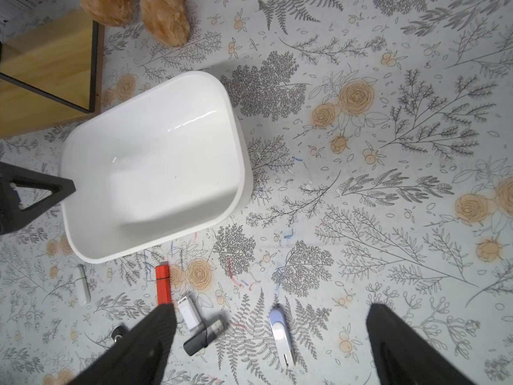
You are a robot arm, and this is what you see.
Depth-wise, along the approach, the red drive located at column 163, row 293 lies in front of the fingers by 0.145 m.
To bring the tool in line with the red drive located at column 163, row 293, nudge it left.
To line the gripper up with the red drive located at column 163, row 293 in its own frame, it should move 0.150 m to the left and 0.162 m down.
